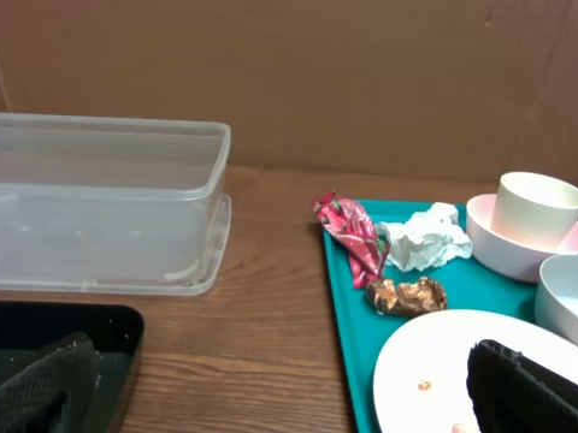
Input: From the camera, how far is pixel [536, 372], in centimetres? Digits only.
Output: 7.5
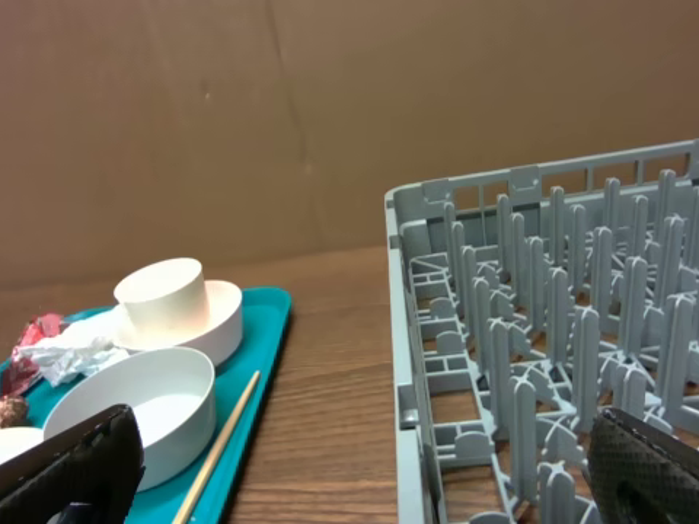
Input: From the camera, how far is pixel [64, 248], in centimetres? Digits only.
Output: 69.5
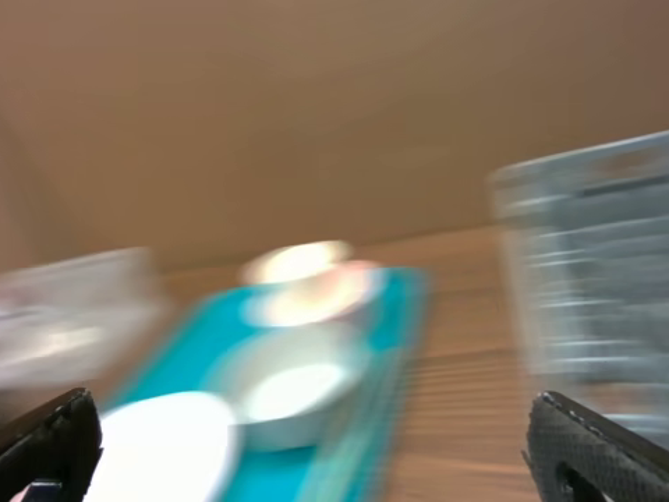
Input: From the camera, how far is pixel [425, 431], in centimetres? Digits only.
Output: 33.5
